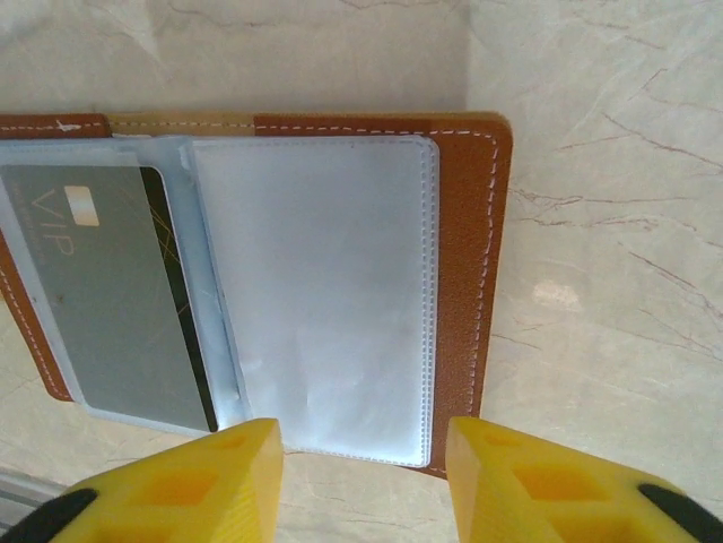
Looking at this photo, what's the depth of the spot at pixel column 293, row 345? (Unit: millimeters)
About 120 millimeters from the camera.

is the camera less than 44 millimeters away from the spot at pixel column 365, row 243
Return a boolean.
false

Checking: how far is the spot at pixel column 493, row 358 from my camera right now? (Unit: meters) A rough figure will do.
The camera is 0.13 meters from the spot at pixel column 493, row 358.

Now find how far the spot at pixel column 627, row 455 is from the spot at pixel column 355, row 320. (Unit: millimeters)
Looks like 95 millimeters.

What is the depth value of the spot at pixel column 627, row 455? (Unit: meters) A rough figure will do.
Roughly 0.13 meters.

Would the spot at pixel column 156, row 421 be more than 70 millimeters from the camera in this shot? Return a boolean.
true

